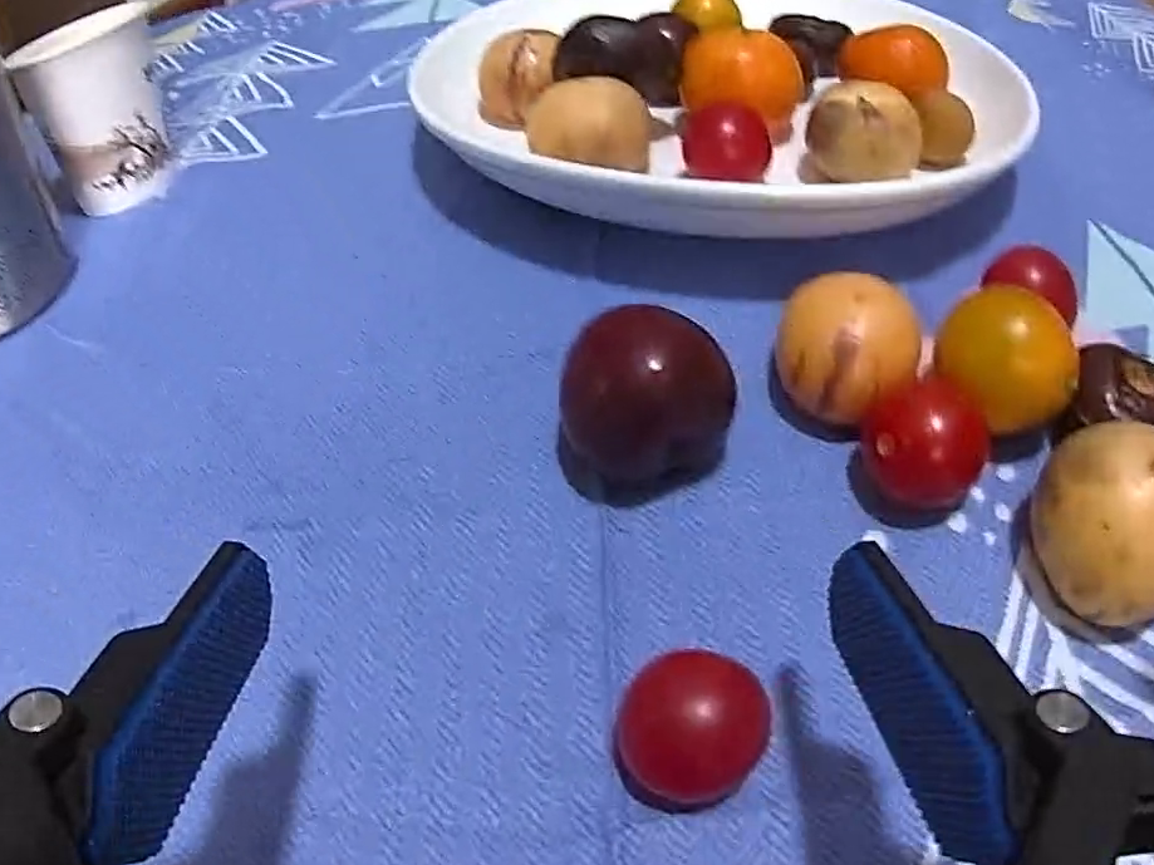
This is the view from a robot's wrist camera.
Q: Hey, how wide's the dark fruit located at 646,389 in mm?
A: 39 millimeters.
Q: How far off is the white plate located at 785,209 from the white paper cup located at 80,78 in mm?
A: 280 millimeters.
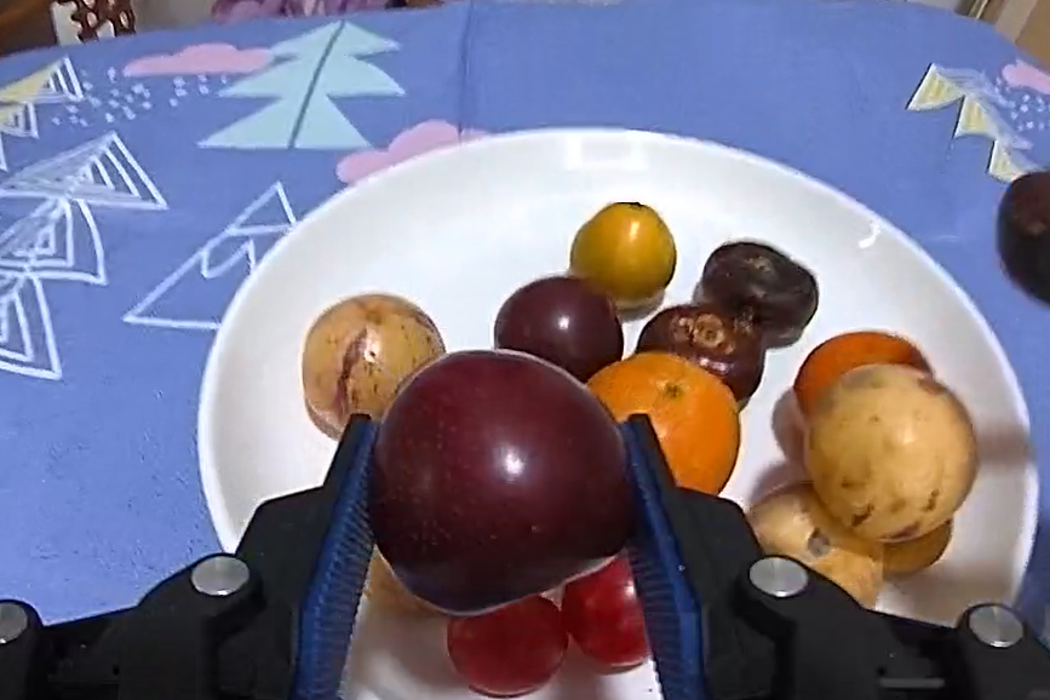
Q: Hey, how wide's the large dark red plum located at 497,495 in mm?
A: 38 millimeters.
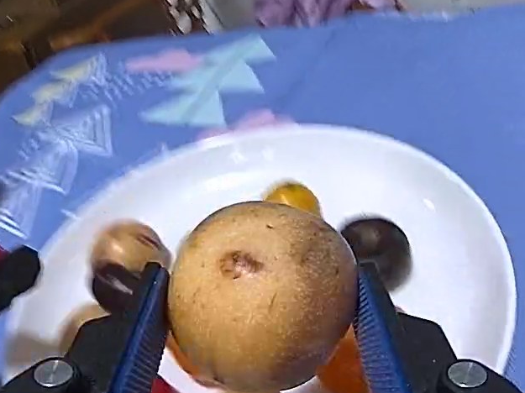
Q: Hey, how wide's the round tan fruit located at 261,298 in mm?
A: 40 millimeters.
